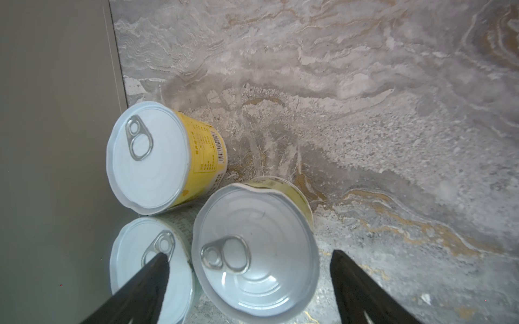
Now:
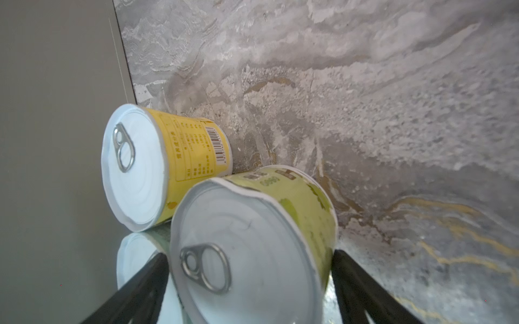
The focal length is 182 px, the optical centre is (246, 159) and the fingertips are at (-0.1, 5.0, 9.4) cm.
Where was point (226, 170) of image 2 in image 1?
[223, 168]
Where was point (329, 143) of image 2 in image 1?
[306, 150]
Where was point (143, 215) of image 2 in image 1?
[153, 200]
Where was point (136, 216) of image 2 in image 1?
[145, 201]
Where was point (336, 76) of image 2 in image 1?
[314, 104]
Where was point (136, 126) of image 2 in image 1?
[157, 121]
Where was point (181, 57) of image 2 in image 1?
[184, 63]
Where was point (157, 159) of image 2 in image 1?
[178, 152]
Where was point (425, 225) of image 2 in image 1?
[363, 208]
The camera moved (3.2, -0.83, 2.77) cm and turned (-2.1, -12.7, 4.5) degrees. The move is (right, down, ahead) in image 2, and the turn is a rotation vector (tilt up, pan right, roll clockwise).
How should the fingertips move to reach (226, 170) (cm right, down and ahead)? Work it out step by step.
In image 1: (223, 168)
Lens distortion: small
Without the rotation = (223, 168) rotated by (2.1, 12.7, -4.5) degrees = (264, 161)
Disparity in x = 264 - 226 = 38 px
Pixels from centre = 264 - 246 = 18 px
Depth = (focal length × move right - pixels from centre × move ahead) / disparity = (182 × 3.2 - 18 × 2.77) / 38 = (582.4 - 49.86) / 38 = 532.54 / 38 = 14.0 cm
Right of the camera = (x - centre x) × depth / focal length = (226 - 246) × 14.0 / 182 = -1.5 cm
Down from the camera = (y - centre y) × depth / focal length = (170 - 159) × 14.0 / 182 = 0.8 cm
From the fingertips = (right, down, depth) - fingertips = (-1.5, 0.8, 14.0) - (-0.1, 5.0, 9.4) = (-1.4, -4.2, 4.6) cm
Between the fingers? no
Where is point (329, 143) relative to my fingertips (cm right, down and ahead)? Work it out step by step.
In image 1: (306, 150)
Lens distortion: small
Without the rotation = (306, 150) rotated by (2.1, 12.7, -4.5) degrees = (354, 135)
Disparity in x = 354 - 329 = 25 px
Pixels from centre = 354 - 246 = 108 px
Depth = (focal length × move right - pixels from centre × move ahead) / disparity = (182 × 3.2 - 108 × 2.77) / 25 = (582.4 - 299.16) / 25 = 283.24 / 25 = 11.3 cm
Right of the camera = (x - centre x) × depth / focal length = (329 - 246) × 11.3 / 182 = 5.2 cm
Down from the camera = (y - centre y) × depth / focal length = (143 - 159) × 11.3 / 182 = -1.0 cm
From the fingertips = (right, down, depth) - fingertips = (5.2, -1.0, 11.3) - (-0.1, 5.0, 9.4) = (5.3, -6.0, 1.9) cm
Between the fingers? no
